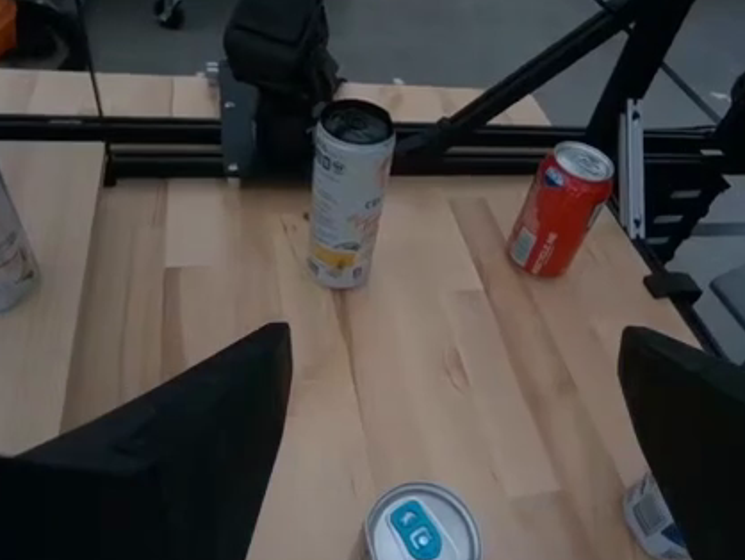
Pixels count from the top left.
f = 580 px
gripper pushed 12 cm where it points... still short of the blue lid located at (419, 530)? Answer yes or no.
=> no
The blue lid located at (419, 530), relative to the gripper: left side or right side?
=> left
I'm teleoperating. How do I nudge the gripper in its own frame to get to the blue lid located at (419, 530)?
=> 1.0 cm left; 14.0 cm down; 9.6 cm forward
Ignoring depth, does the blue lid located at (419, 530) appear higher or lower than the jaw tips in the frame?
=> lower
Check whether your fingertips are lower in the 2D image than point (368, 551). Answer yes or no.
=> no
